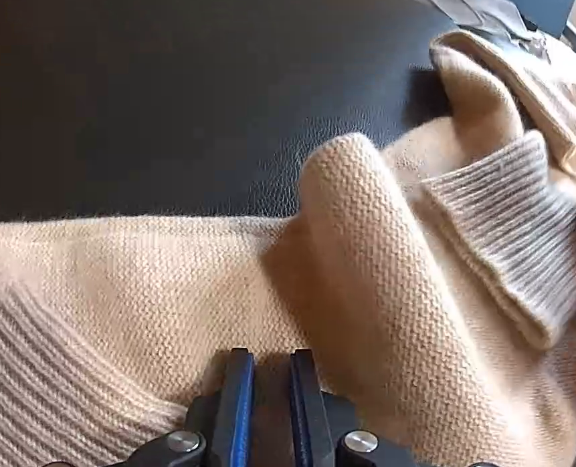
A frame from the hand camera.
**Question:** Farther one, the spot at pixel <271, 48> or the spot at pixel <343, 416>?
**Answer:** spot at pixel <271, 48>

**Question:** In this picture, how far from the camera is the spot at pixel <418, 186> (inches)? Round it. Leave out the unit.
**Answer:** 7

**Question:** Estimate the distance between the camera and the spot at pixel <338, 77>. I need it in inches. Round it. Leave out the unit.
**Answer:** 10

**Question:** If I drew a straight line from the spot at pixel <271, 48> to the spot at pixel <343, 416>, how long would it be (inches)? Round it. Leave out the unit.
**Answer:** 9

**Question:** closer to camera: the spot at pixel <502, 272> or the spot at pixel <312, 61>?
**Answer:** spot at pixel <502, 272>

